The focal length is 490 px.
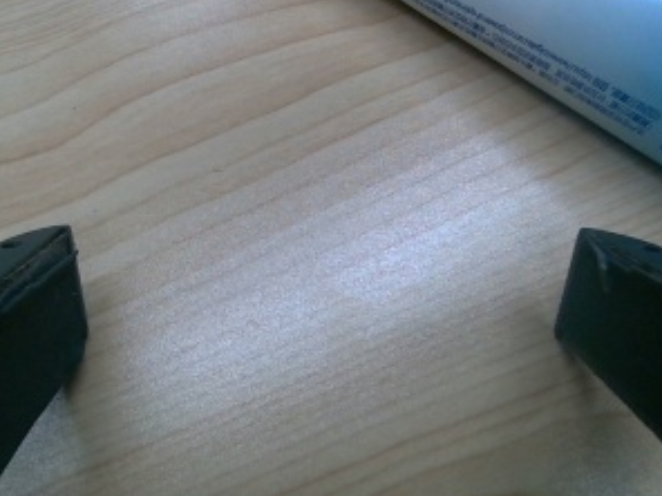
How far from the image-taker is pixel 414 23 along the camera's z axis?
136mm

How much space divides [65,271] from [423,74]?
99 millimetres

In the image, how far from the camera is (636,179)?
12.3 cm

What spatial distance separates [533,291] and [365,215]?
40mm

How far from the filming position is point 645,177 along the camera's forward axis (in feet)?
0.41

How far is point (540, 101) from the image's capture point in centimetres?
12.9

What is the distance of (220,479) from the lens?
88 mm

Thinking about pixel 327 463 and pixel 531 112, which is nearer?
pixel 327 463

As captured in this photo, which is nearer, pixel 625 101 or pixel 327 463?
pixel 327 463

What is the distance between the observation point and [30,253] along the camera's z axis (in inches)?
2.78

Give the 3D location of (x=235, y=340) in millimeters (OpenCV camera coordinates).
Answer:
(-20, 19, 98)

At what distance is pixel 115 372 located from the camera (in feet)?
0.31

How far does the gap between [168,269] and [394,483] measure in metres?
0.06

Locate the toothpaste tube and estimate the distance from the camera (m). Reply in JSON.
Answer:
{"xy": [600, 61], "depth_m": 0.110}

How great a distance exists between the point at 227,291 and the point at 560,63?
0.09m

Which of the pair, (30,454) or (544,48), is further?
(544,48)

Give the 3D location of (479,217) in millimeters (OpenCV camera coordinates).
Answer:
(34, -7, 115)

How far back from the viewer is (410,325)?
104 millimetres
